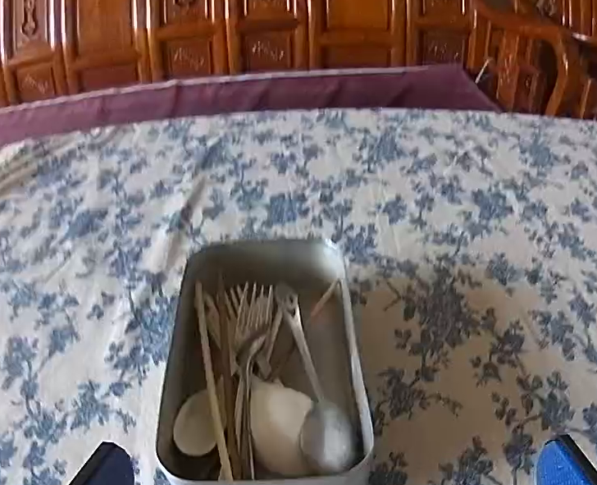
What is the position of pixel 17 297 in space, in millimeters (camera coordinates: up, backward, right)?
(-46, -441, -278)

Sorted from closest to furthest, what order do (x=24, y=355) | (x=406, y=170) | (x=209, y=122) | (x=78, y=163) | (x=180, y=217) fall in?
1. (x=24, y=355)
2. (x=180, y=217)
3. (x=406, y=170)
4. (x=78, y=163)
5. (x=209, y=122)

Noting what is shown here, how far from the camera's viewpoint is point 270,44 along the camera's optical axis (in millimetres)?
1310

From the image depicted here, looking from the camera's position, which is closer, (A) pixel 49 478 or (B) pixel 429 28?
(A) pixel 49 478

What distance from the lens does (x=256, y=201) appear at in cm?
55.7

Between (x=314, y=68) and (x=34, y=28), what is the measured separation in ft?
2.79

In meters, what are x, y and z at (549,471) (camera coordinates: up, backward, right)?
(-0.052, -0.097, 0.057)

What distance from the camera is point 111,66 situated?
4.346ft

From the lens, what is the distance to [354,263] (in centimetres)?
46.1

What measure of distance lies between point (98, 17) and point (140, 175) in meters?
0.93

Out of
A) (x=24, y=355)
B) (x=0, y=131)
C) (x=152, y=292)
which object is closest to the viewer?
(x=24, y=355)

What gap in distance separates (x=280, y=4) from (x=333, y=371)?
117.7 centimetres

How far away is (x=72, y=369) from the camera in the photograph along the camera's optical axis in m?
0.37

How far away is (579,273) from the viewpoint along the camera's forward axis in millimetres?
440

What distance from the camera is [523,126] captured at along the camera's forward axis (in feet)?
2.42

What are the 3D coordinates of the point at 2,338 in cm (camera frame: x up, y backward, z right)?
(-7.9, -39.8, -27.2)

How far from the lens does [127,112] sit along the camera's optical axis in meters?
1.14

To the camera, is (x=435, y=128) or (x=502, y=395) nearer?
(x=502, y=395)

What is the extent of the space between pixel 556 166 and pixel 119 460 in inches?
26.41

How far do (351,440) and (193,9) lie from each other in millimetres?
1285

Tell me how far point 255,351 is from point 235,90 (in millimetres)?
949

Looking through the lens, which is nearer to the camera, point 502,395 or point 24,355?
point 502,395

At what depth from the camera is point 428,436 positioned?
309 millimetres
